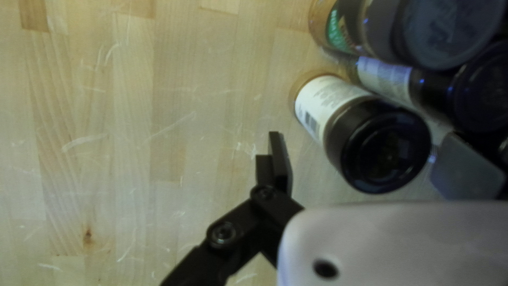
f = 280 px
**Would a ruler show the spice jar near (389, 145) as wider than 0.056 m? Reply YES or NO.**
NO

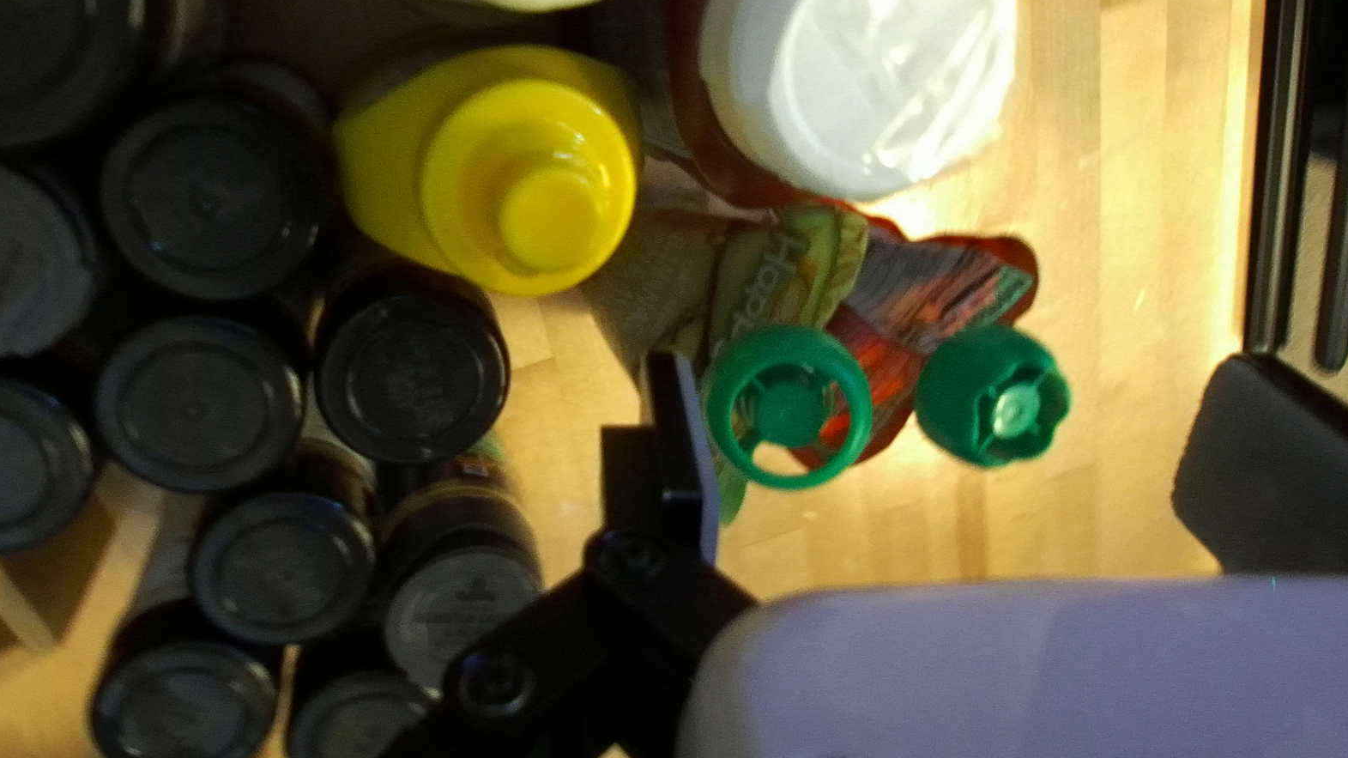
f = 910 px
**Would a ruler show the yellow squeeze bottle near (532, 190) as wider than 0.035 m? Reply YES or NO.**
YES

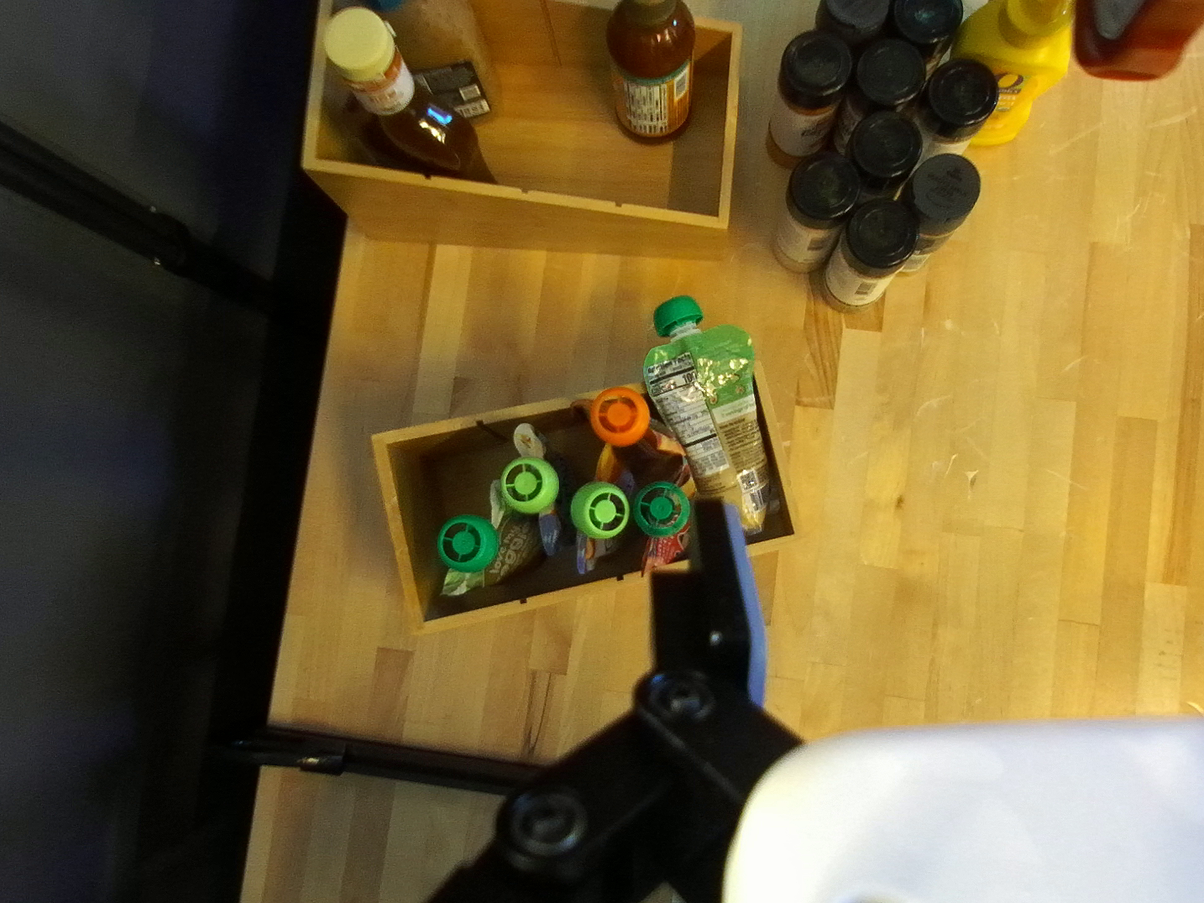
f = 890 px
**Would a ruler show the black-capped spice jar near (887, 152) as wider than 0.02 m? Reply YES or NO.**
YES

